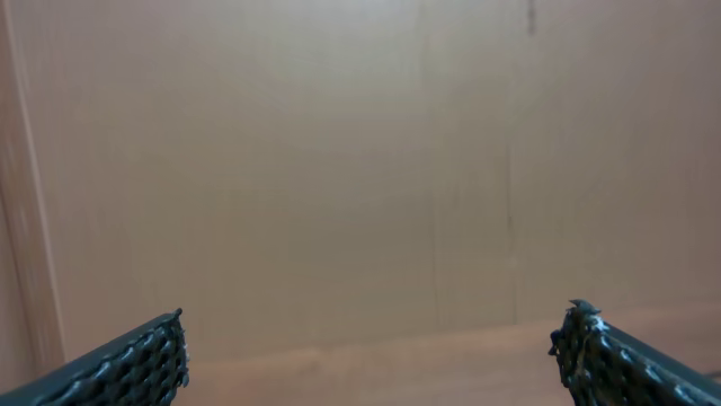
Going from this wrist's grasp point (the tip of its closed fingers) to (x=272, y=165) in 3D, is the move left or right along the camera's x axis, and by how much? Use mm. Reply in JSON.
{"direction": "left", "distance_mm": 151}

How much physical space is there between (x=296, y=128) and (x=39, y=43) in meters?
0.425

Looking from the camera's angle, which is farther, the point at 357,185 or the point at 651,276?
the point at 651,276

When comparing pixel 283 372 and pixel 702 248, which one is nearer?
pixel 283 372

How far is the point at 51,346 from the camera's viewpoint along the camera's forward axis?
62.2 cm

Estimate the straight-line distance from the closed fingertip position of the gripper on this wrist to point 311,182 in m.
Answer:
0.545

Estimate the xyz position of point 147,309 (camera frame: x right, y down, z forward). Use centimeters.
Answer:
(-37.1, 18.3, 62.8)

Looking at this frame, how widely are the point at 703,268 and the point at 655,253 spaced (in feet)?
0.342

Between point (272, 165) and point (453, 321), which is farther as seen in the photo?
point (453, 321)

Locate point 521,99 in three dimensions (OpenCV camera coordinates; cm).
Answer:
(28.0, -18.2, 64.0)

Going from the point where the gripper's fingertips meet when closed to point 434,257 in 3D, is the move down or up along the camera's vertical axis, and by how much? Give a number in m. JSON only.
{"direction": "down", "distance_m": 0.063}

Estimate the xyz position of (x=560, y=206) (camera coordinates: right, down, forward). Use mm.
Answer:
(362, 6, 663)

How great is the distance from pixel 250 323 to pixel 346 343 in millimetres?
173

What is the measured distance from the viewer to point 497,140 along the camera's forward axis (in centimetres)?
64.4

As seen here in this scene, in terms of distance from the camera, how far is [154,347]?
0.078m

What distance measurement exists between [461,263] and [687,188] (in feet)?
1.476

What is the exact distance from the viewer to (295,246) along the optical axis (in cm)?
63.7

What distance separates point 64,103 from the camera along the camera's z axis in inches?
23.21

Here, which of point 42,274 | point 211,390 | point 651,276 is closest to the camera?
point 211,390

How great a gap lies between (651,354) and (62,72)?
2.569ft

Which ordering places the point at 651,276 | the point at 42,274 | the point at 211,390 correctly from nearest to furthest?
the point at 211,390
the point at 42,274
the point at 651,276

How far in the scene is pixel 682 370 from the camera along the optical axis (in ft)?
0.212

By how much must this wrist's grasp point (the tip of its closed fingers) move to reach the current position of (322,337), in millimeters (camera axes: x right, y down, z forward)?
(-68, 206, 559)

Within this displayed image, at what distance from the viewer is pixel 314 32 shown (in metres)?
0.606

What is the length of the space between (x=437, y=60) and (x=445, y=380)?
1.681 ft

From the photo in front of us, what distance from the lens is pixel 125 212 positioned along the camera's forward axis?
2.008 ft

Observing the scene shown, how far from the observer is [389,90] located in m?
0.624
